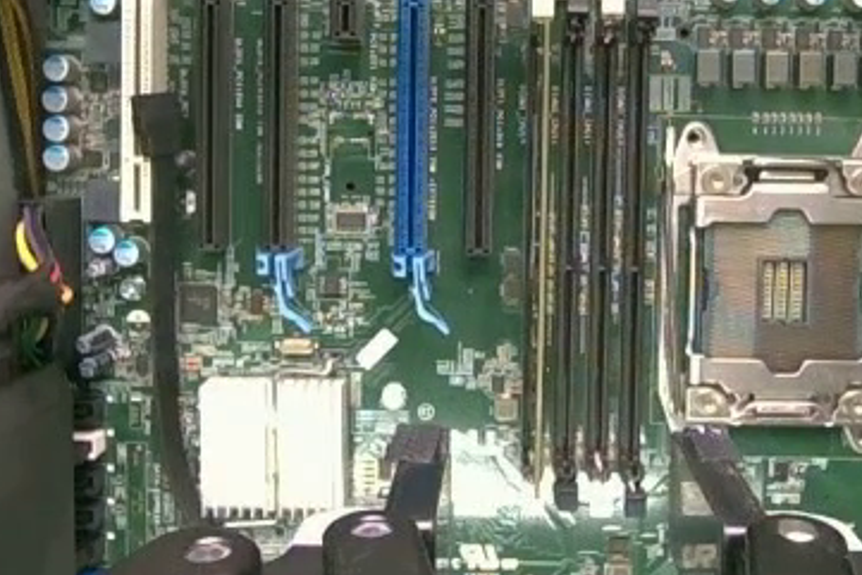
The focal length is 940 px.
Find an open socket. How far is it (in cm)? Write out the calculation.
Position in the image: (782, 277)
Edges: (779, 426), (786, 156)
Apparent size = √((786 − 779)² + (426 − 156)²) = 270 px
Real size ≈ 8.4 cm
Depth = focal length × real size ÷ apparent size = 940 × 8.4 ÷ 270 = 29.2 cm
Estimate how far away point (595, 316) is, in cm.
29.3
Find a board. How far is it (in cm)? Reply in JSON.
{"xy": [354, 184], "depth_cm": 29.4}
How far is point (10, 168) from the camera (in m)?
0.29
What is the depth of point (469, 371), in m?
0.30
